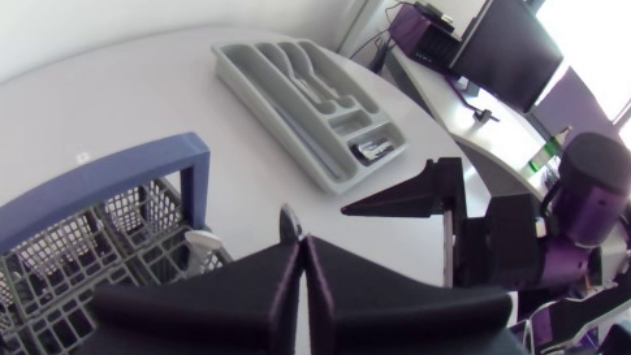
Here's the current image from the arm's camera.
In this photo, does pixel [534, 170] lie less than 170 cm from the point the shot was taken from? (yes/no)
Yes

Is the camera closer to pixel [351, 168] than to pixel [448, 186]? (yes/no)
No

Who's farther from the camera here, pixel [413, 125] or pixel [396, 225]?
Pixel [413, 125]

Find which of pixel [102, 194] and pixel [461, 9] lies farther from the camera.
Pixel [461, 9]

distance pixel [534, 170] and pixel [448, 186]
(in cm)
133.2 cm

